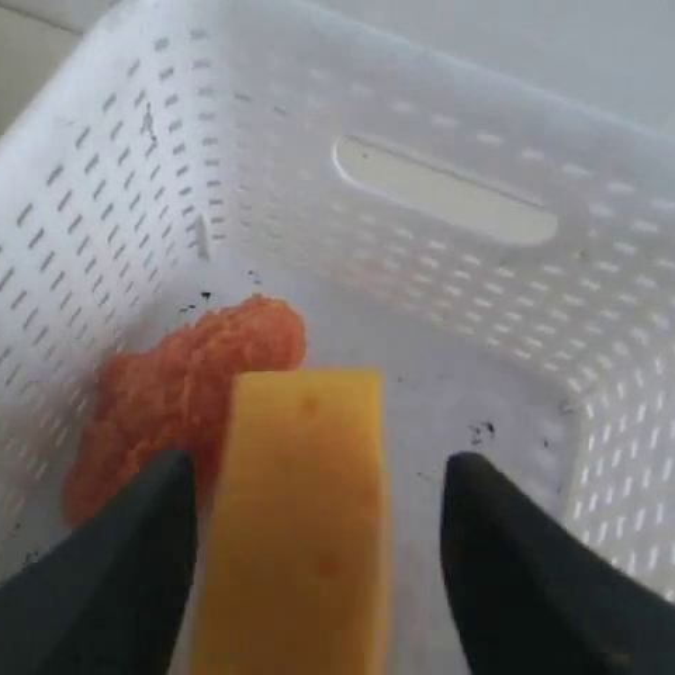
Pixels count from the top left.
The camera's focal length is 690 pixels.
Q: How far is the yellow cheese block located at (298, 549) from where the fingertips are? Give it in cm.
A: 0.9
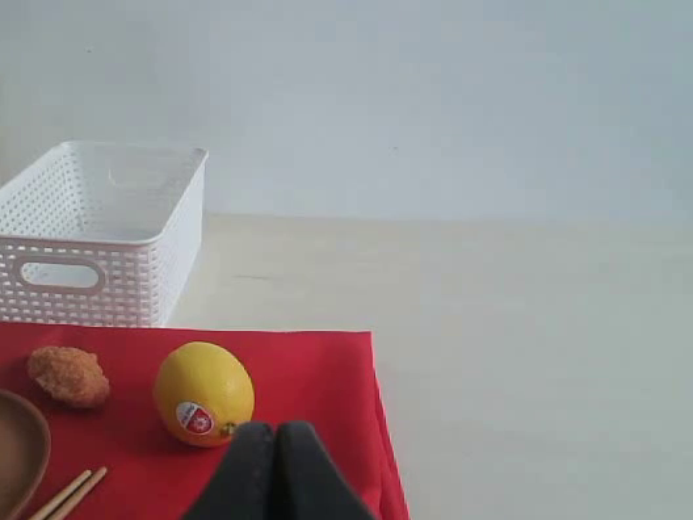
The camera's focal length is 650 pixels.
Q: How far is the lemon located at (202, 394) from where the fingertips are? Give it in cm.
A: 24.7
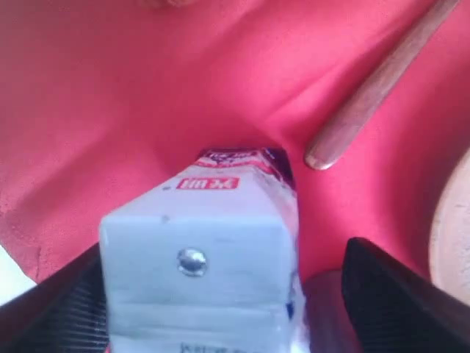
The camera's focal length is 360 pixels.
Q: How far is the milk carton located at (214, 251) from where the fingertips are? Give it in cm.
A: 4.2
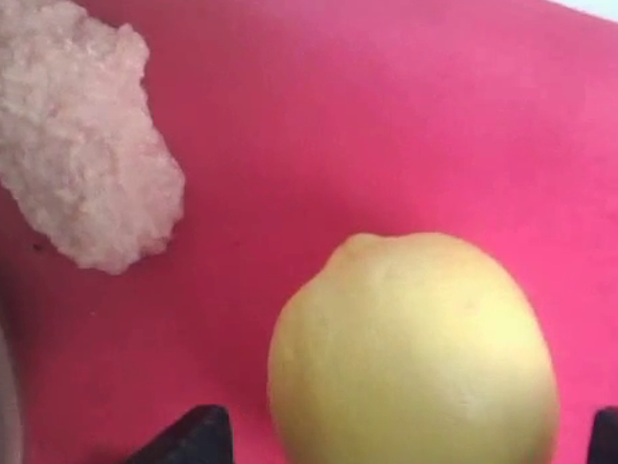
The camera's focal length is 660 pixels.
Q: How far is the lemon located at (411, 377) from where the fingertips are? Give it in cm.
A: 2.0
